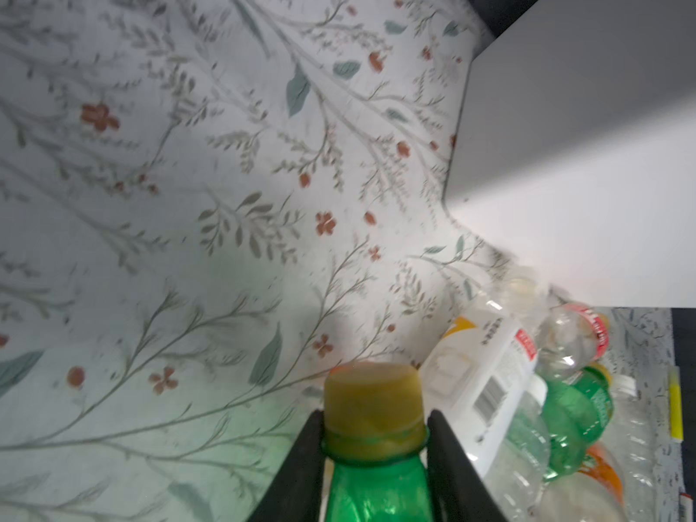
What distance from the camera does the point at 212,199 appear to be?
0.590 feet

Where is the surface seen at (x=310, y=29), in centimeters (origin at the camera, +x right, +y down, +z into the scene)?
(-2.7, -16.5, 22.8)

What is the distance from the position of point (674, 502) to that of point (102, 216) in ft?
2.862

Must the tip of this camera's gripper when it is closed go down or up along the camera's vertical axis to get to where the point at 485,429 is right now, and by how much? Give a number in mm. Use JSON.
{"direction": "down", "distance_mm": 42}

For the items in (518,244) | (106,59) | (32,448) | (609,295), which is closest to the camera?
(32,448)

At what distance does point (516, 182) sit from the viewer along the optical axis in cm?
20.8

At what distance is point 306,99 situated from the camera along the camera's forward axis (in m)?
0.219

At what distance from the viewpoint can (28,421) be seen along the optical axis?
0.135 m

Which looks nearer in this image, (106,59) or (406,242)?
(106,59)

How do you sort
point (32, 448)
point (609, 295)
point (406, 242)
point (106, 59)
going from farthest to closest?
1. point (609, 295)
2. point (406, 242)
3. point (106, 59)
4. point (32, 448)

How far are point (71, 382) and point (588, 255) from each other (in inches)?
14.35

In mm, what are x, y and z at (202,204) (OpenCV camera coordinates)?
(-82, -30, 177)

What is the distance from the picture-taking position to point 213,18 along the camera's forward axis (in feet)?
0.638

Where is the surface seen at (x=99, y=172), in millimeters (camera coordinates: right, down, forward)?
(-122, -41, 157)

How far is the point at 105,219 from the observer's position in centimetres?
15.6

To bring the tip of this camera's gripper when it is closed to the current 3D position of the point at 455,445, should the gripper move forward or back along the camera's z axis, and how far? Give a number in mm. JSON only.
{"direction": "back", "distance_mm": 17}

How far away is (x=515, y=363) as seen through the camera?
0.191 meters

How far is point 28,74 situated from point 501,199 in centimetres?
28.3

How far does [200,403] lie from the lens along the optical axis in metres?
0.164

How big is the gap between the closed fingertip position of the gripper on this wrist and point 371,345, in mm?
124

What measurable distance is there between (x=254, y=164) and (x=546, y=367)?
0.286m

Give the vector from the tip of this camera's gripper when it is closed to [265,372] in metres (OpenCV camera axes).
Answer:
(-0.056, 0.011, 0.087)

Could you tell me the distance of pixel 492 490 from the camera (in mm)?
183

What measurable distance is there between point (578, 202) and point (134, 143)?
28.1 centimetres

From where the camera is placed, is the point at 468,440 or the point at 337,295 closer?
the point at 468,440

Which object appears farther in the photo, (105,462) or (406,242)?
(406,242)

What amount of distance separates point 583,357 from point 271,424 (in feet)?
0.919
